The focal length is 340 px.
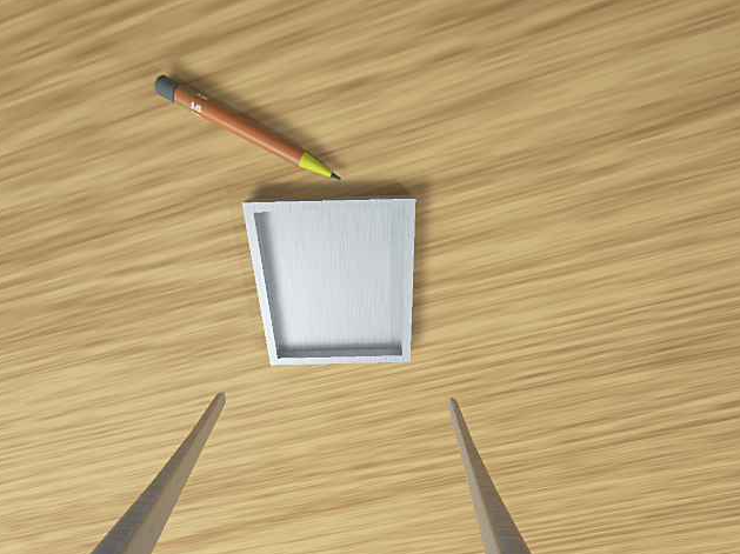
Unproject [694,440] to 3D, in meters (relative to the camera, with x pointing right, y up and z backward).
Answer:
(0.297, -0.150, -0.309)

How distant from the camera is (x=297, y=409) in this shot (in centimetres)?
28.8

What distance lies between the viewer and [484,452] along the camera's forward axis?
1.023 ft

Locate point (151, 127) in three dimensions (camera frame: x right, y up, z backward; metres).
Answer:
(-0.129, 0.088, -0.198)

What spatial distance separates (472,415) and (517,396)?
1.62 inches

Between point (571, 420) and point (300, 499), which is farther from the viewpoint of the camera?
point (300, 499)

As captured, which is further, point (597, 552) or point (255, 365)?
point (597, 552)

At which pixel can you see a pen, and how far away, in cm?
(238, 125), 18.8 cm

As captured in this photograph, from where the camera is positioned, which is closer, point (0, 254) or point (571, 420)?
point (0, 254)

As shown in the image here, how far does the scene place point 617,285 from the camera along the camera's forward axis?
244 millimetres

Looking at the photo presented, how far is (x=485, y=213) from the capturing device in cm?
22.1

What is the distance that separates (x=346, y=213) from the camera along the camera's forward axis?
0.217 metres

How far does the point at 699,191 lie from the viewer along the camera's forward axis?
21.7 cm

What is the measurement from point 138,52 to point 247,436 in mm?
292

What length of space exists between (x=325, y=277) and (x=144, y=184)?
0.128m

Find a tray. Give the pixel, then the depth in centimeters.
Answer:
[334, 277], 23.5 centimeters

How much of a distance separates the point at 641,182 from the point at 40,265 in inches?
15.95

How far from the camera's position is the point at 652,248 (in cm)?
23.3

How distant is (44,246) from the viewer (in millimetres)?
226
